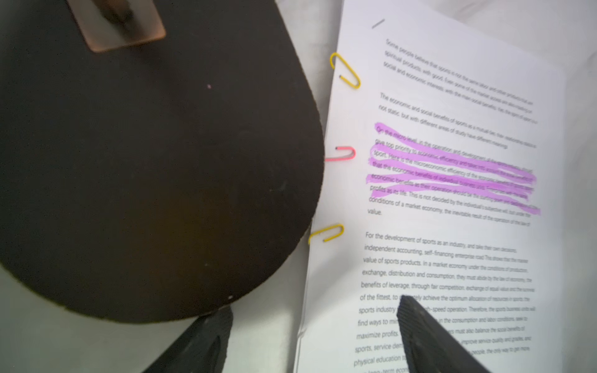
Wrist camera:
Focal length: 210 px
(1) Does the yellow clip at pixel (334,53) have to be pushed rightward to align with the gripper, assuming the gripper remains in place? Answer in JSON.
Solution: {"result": false}
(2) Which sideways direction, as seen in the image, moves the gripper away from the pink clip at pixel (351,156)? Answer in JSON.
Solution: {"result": "left"}
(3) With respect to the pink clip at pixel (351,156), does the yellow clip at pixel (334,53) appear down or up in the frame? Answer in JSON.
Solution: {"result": "up"}
